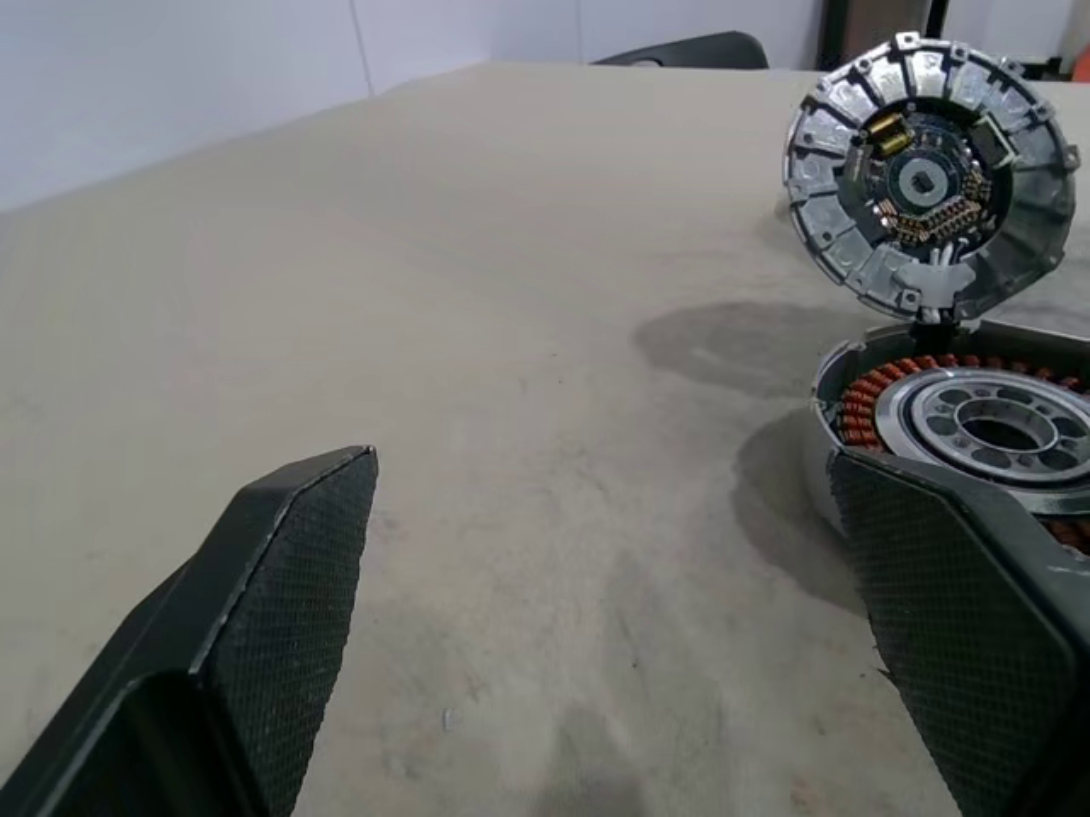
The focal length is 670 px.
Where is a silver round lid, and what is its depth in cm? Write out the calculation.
Pixel: (929, 165)
Edge pixels: (855, 60), (1006, 299)
Apparent size = √((1006 − 855)² + (299 − 60)²) = 283 px
Physical size ≈ 8.0 cm
Distance from the camera = focal length × physical size ÷ apparent size = 670 × 8.0 ÷ 283 = 18.9 cm
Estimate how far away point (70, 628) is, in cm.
16.3
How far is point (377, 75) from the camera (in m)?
0.684
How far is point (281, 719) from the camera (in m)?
0.069
